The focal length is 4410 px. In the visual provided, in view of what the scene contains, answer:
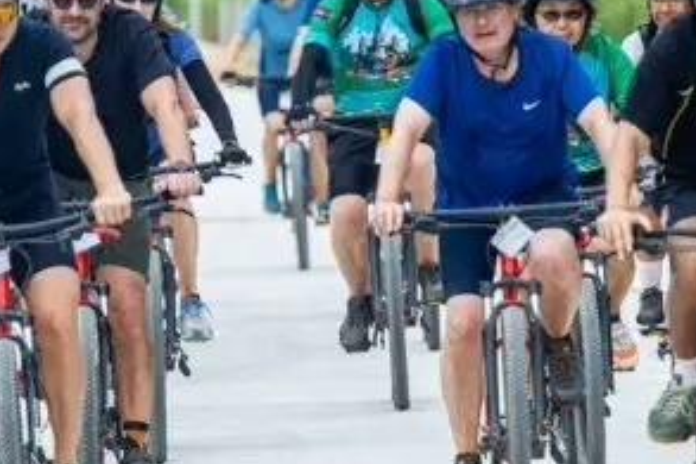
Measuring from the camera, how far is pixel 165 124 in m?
14.4

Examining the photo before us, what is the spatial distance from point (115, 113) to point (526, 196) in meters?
2.08

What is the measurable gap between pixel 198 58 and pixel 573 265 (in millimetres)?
5100

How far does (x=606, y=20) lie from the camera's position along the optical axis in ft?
137

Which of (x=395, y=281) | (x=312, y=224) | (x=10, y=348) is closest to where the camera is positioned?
(x=10, y=348)

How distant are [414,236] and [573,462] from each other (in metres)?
3.88

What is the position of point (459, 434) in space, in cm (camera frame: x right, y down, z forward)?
(34, 61, 1329)

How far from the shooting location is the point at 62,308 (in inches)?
512

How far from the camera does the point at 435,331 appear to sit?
63.1 ft

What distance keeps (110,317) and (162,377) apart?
178cm

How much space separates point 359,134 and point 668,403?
19.6 feet

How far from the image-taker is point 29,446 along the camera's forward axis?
1273 cm

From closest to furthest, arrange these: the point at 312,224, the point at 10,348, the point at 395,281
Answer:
the point at 10,348
the point at 395,281
the point at 312,224

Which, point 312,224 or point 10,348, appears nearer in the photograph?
point 10,348

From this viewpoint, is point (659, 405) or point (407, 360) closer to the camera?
point (659, 405)

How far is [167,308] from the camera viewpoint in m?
17.3

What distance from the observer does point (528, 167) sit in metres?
13.5

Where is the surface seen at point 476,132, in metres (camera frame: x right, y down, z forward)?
(0.39, -0.30, 13.45)

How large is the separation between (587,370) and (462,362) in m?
0.97

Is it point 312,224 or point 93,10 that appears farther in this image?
point 312,224

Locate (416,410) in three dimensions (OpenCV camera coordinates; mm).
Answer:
(275, 712, 17668)

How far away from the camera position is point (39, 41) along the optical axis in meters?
13.1

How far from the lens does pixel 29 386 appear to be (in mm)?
12799
